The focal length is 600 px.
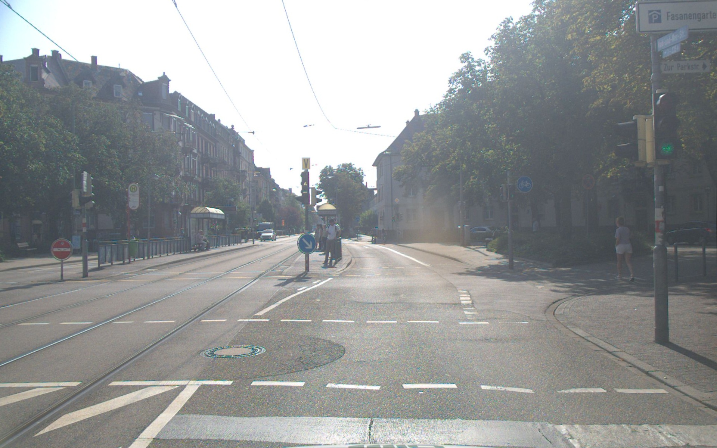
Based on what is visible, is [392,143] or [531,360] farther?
[392,143]

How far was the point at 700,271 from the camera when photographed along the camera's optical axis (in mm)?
18035

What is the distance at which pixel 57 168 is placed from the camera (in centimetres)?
3729

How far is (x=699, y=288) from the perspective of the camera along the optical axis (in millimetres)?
13132

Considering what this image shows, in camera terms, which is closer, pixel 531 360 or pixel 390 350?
pixel 531 360

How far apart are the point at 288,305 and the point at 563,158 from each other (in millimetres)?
17709

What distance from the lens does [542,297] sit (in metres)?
13.1

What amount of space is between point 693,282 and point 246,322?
1126 cm

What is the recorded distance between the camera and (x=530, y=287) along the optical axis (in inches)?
587

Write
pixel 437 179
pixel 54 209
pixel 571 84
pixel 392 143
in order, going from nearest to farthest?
pixel 571 84 < pixel 54 209 < pixel 437 179 < pixel 392 143

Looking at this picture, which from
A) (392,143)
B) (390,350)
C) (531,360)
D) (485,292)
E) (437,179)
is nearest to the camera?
(531,360)

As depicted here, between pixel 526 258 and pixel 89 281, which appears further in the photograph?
pixel 526 258

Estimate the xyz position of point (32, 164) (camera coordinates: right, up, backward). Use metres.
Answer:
(-20.07, 3.22, -36.49)

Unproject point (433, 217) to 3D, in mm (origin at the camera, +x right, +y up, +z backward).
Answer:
(8483, 317, -74741)

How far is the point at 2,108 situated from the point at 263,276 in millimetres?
20734

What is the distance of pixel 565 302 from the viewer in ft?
40.8

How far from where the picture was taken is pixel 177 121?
76310 millimetres

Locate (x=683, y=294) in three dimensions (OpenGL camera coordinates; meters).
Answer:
(6.54, -1.44, -12.33)

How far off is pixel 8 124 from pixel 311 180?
2291cm

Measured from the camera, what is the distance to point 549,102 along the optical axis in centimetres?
2699

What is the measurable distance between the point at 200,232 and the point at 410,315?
32.7 meters

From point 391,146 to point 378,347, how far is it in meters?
70.3

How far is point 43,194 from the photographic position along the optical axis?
128ft
